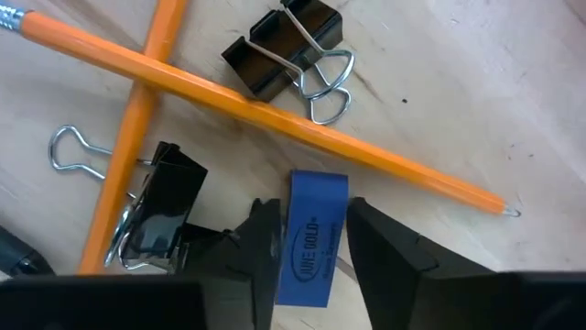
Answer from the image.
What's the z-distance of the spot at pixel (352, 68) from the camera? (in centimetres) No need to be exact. 10 centimetres.
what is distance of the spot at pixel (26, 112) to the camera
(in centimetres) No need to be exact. I'd say 10 centimetres.
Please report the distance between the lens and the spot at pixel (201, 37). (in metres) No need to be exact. The depth is 0.09 metres.
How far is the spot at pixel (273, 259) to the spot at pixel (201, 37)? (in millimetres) Roughly 72 millimetres.
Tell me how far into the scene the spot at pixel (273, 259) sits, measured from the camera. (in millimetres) 80 millimetres from the camera.
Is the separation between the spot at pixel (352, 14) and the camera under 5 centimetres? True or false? False
